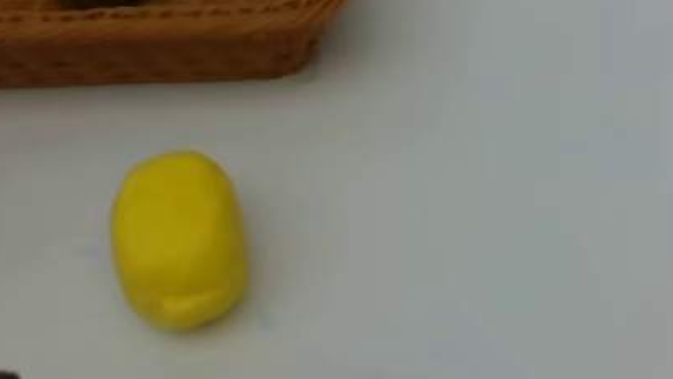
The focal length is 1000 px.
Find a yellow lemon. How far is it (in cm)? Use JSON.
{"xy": [177, 240], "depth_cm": 41.0}
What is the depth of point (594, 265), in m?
0.452
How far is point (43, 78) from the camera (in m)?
0.553
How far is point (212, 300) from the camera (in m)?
0.421
